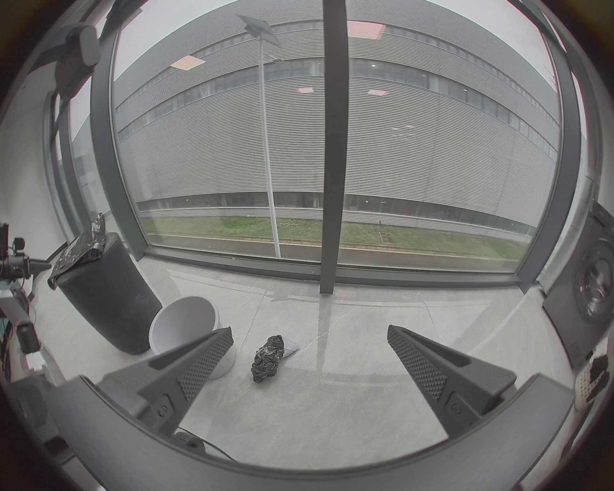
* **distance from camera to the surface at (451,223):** 63.9 centimetres.
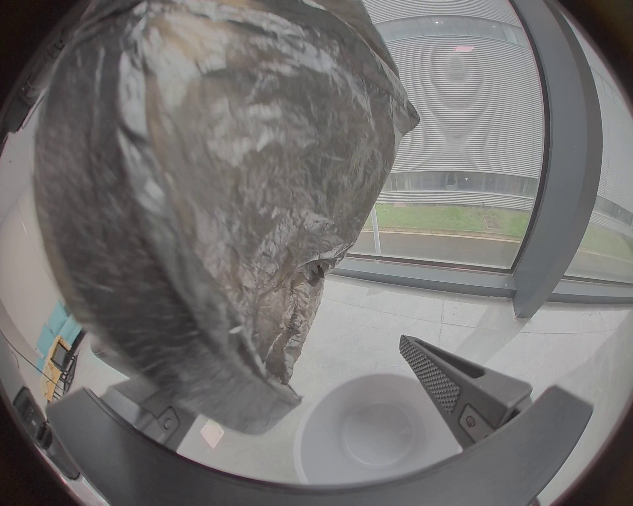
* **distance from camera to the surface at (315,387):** 41.0 centimetres.
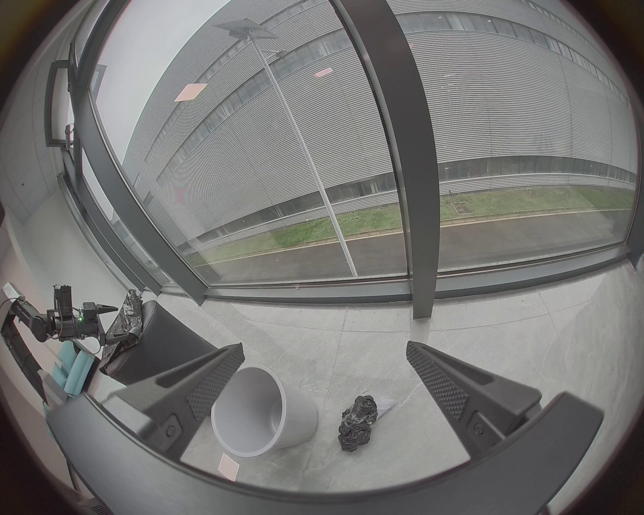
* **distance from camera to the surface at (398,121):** 21.6 centimetres.
